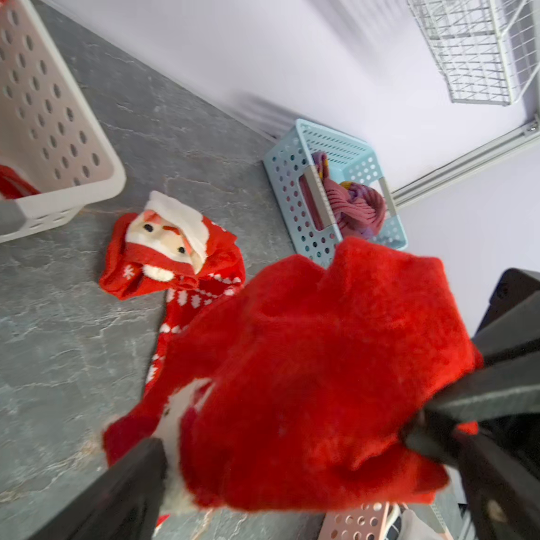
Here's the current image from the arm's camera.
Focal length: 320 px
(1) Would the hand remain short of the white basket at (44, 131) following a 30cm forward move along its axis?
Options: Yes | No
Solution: No
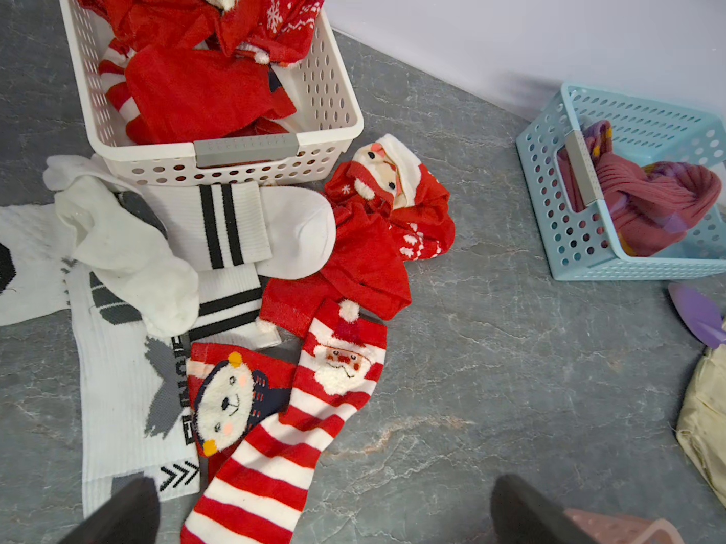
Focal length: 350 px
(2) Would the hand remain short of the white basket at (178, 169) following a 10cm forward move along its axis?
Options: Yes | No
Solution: Yes
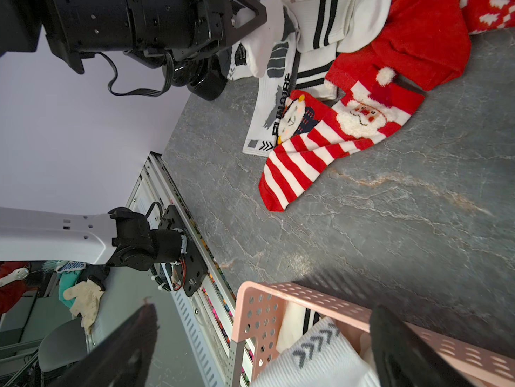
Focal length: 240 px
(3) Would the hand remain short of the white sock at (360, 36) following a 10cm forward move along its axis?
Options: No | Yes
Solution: Yes
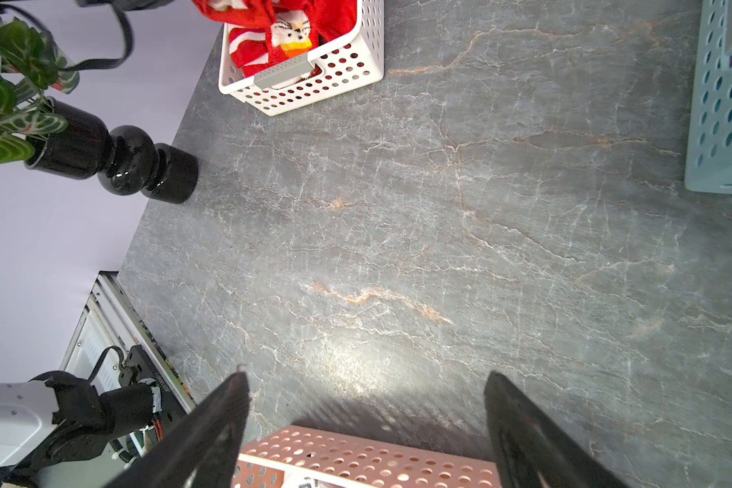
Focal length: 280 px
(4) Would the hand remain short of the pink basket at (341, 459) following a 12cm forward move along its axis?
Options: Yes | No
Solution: No
